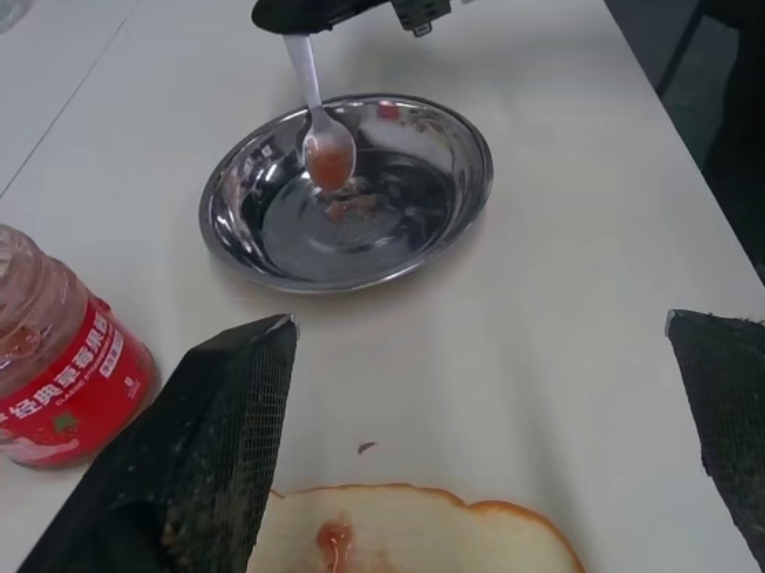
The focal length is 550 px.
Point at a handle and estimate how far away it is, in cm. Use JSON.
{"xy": [297, 44], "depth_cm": 27.7}
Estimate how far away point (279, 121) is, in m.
0.290
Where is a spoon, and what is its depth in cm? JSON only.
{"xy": [327, 144], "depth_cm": 28.1}
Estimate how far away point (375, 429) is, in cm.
20.1
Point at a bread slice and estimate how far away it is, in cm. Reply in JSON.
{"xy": [349, 546], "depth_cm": 16.3}
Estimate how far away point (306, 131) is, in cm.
28.9
